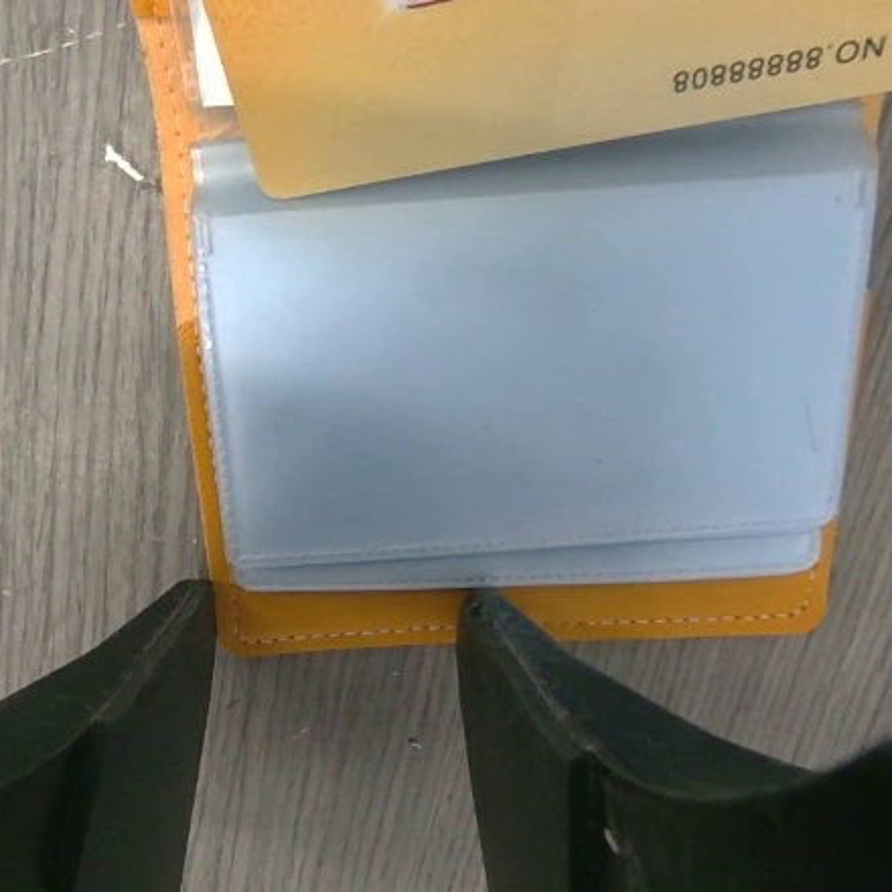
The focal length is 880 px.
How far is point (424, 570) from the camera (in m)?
0.136
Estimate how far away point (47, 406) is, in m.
0.143
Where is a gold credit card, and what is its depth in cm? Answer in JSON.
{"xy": [473, 102], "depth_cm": 11.2}
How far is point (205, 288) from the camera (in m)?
0.122
